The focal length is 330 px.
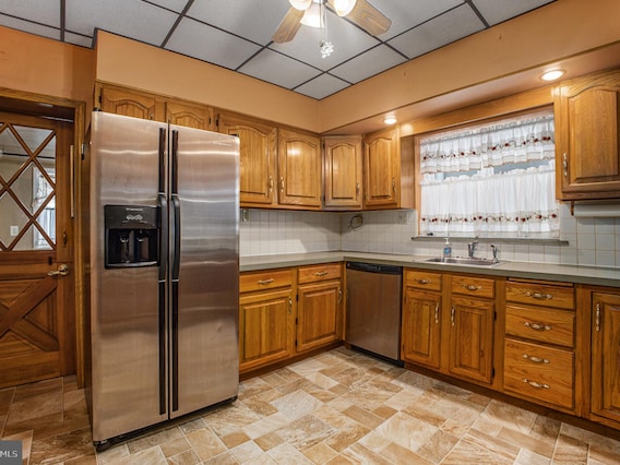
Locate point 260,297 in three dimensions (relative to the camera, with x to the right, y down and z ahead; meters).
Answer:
(-0.41, 0.53, 2.68)

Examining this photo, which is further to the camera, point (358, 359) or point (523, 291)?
point (358, 359)

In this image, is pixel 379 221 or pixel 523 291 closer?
pixel 523 291

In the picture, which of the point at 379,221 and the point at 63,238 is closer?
the point at 63,238

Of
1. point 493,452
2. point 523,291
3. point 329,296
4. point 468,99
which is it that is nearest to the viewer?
point 493,452

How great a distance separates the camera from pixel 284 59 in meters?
2.73

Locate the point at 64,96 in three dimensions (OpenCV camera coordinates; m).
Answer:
(-1.87, -1.04, 2.45)

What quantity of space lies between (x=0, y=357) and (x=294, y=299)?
7.58ft

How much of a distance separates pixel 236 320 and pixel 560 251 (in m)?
2.48

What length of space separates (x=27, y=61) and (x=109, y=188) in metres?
1.48

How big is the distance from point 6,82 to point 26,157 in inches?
22.3

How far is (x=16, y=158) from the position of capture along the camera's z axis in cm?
252

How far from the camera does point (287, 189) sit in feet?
10.8

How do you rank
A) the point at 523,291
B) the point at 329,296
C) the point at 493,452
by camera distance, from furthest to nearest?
the point at 329,296
the point at 523,291
the point at 493,452

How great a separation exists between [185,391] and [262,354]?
30.2 inches

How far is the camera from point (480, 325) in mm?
2461

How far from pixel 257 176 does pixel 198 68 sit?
1.01m

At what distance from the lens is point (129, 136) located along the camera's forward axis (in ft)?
6.01

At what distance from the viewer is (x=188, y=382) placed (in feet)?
6.79

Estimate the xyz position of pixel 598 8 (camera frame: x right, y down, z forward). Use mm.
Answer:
(1629, -1269, 1953)

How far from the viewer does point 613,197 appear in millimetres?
2160

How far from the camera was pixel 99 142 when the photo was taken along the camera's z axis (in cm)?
174

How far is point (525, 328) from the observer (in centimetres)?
226
